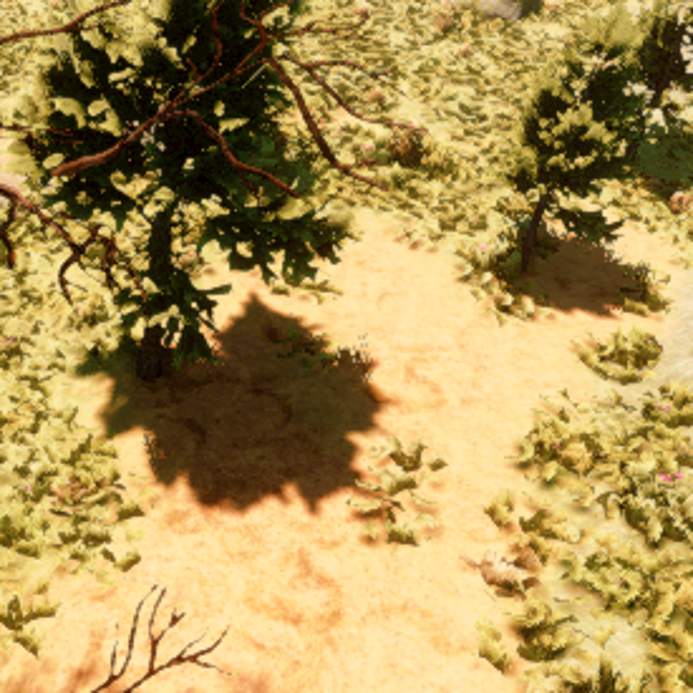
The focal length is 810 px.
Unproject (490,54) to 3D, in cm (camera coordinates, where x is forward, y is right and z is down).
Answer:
(1670, 289, -611)

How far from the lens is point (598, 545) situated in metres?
8.05

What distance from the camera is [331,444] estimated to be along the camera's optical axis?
889cm

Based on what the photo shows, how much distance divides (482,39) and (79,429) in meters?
13.0

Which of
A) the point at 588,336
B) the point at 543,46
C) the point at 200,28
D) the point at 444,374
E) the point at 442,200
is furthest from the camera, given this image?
the point at 543,46

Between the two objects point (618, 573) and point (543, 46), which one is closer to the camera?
point (618, 573)

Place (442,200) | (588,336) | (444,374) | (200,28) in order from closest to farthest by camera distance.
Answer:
(200,28) < (444,374) < (588,336) < (442,200)

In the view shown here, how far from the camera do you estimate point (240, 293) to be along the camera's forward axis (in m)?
10.7

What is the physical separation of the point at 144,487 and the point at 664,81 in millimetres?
11334

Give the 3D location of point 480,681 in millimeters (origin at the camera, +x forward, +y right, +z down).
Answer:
(6975, 959, 2550)

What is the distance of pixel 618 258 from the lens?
12.7m

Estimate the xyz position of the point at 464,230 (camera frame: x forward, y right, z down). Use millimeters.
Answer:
(12546, 1713, -1825)

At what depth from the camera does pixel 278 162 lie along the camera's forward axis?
43.3ft

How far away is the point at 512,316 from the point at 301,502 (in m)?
4.34

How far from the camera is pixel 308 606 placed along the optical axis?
289 inches

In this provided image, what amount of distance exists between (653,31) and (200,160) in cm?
997

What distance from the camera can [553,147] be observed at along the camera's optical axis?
1141 centimetres

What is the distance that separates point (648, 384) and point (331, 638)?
5.20m

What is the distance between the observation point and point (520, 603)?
24.9 ft

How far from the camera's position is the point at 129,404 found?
901 cm

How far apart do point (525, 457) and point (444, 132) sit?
7.57 m

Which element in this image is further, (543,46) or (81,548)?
(543,46)

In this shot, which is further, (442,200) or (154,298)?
(442,200)
